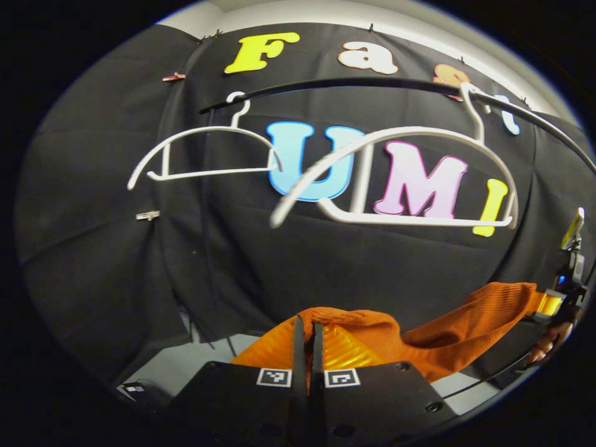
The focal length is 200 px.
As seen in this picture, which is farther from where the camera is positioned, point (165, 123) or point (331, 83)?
point (165, 123)

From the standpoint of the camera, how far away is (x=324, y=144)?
0.63m

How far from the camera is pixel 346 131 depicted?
60.2 centimetres

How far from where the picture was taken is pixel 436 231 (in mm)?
625

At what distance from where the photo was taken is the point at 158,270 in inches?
30.48

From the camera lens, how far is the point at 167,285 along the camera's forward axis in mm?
827

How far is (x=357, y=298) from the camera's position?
791 mm

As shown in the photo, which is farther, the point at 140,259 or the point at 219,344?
the point at 219,344

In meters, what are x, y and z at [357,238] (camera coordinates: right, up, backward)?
(0.215, -0.062, -0.688)

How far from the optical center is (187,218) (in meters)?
0.79

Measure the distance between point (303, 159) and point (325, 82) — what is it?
1.517 feet

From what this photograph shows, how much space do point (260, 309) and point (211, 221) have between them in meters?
0.55

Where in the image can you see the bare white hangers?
[402, 180]

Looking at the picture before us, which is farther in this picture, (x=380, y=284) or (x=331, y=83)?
(x=380, y=284)

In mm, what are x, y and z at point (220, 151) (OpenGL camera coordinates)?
(-306, 315, -685)

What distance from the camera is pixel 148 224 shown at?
27.88 inches

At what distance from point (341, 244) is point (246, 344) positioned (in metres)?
1.00

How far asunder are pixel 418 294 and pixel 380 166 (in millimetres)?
674
